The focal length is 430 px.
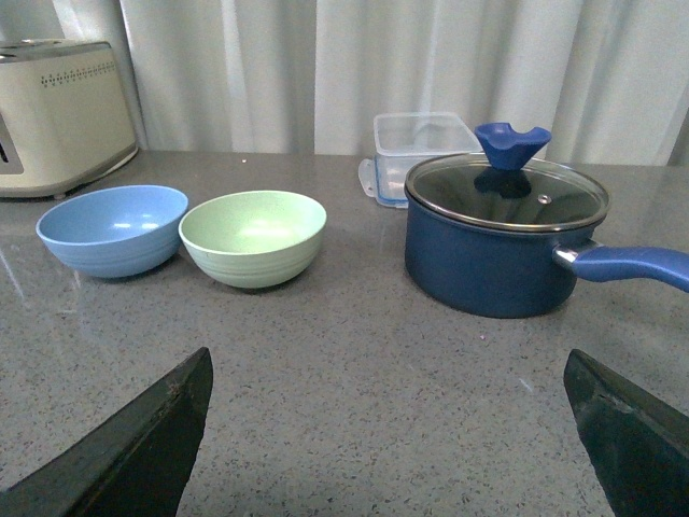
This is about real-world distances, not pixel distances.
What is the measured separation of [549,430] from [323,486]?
143 millimetres

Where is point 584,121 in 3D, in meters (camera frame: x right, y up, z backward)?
(0.402, 0.240, -0.715)

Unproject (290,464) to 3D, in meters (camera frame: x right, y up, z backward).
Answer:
(-0.031, -0.115, -0.244)

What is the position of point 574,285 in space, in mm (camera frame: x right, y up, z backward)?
(197, -19, -367)

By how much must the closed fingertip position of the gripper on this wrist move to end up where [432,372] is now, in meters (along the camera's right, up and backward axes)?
(0.054, -0.055, -0.206)

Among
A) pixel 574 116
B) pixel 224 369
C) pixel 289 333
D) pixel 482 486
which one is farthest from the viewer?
pixel 574 116

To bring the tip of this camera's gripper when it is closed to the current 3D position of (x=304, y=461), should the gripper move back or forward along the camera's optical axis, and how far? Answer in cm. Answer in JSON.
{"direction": "forward", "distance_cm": 14.6}

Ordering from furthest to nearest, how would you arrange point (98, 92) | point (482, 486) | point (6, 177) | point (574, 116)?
1. point (574, 116)
2. point (98, 92)
3. point (6, 177)
4. point (482, 486)

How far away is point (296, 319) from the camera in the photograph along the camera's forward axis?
36.0 centimetres

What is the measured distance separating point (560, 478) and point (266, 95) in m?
0.68

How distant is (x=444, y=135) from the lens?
0.71 metres

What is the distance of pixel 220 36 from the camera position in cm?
67.4

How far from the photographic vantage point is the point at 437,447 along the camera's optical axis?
9.96 inches

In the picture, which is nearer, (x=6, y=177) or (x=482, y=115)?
(x=6, y=177)

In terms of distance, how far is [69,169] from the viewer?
0.58 m

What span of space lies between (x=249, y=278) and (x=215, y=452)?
14.8 cm

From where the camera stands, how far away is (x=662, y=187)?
2.043 feet

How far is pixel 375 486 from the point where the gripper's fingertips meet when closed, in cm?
16.5

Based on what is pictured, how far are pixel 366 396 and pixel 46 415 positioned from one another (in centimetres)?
20.8

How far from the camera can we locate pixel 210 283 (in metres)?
0.41

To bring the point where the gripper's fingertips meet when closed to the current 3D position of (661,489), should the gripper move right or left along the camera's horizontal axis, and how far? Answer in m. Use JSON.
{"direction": "right", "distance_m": 0.047}

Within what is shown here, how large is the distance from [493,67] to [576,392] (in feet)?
2.31

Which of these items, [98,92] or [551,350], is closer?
[551,350]

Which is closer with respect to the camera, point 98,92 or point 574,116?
point 98,92

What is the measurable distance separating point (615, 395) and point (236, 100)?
75.0 centimetres

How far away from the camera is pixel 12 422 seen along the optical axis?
27.0cm

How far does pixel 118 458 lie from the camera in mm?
66
